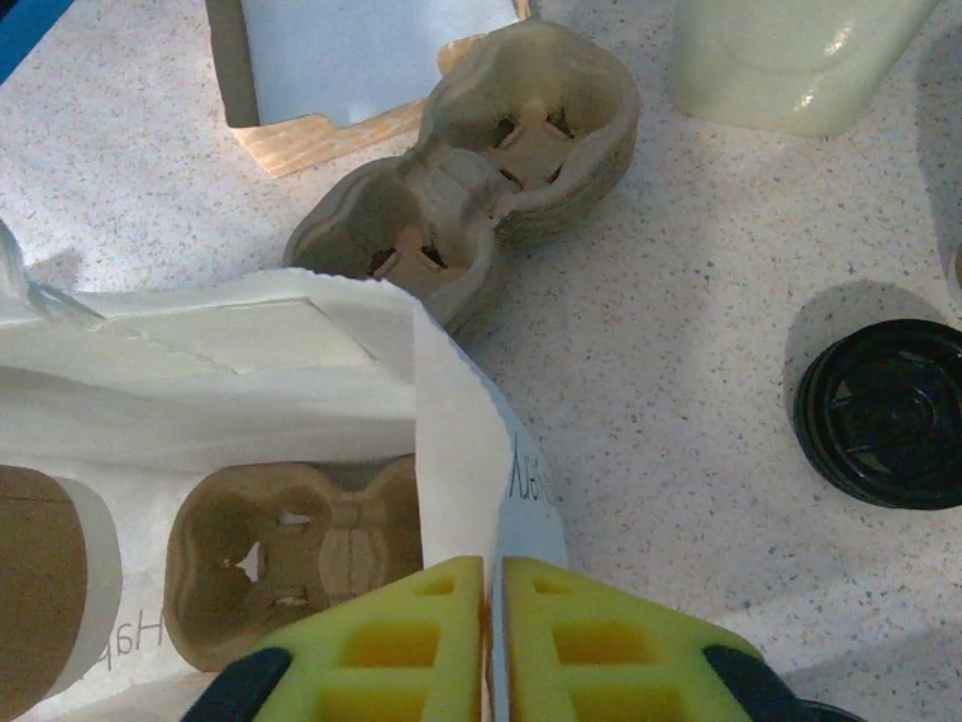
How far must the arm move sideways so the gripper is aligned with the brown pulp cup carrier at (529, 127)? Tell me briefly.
I'd say 2.5 centimeters to the right.
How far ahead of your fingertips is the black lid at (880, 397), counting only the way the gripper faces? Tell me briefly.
Close to 18.6 centimeters.
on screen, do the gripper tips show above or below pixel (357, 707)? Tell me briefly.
In the camera image, the gripper tips are above pixel (357, 707).
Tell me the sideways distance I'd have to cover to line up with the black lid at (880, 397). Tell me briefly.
About 19.5 centimeters to the right, I think.
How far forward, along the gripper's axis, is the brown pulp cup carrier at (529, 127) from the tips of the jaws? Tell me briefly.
31.5 centimeters more.
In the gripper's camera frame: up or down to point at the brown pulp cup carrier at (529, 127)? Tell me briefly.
Up, in the image.
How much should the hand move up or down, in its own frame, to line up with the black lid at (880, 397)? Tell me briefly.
Shift 7.0 centimeters down.
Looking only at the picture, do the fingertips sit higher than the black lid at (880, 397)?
No.
